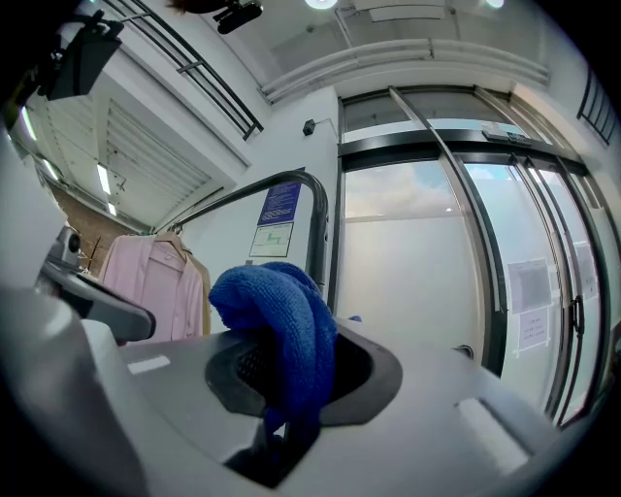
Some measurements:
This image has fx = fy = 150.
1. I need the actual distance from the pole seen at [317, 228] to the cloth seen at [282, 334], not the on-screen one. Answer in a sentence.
A straight line from the pole seen at [317, 228] to the cloth seen at [282, 334] would be 14.1 centimetres long.
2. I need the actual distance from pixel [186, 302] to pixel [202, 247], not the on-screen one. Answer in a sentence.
A straight line from pixel [186, 302] to pixel [202, 247] would be 94.3 centimetres long.
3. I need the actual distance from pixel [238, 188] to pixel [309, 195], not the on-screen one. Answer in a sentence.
A straight line from pixel [238, 188] to pixel [309, 195] would be 96.2 centimetres long.
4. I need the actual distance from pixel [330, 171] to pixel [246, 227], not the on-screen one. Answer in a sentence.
A straight line from pixel [330, 171] to pixel [246, 227] would be 74.8 centimetres long.
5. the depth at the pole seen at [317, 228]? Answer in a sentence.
From where the picture was taken, the pole seen at [317, 228] is about 19.0 centimetres away.
